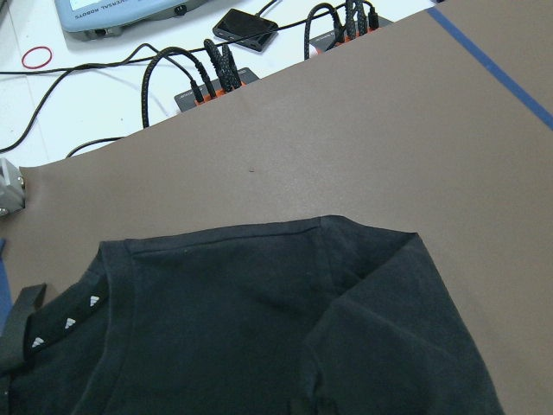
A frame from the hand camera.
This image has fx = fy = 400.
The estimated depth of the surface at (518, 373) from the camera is 0.22 meters.
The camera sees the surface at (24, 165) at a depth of 0.45 meters.
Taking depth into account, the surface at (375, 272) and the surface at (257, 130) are 0.14 meters apart.
